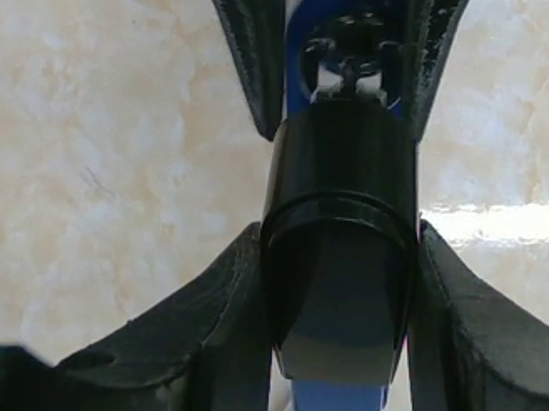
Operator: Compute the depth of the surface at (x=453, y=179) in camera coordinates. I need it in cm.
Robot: 35.9 cm.
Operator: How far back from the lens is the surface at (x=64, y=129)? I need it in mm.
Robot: 389 mm.
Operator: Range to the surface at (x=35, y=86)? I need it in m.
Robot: 0.390 m.
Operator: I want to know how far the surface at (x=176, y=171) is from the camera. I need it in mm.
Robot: 381 mm.
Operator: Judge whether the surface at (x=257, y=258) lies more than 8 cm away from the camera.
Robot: Yes.
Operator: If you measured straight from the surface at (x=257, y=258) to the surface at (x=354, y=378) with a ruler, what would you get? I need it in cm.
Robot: 3.9 cm.
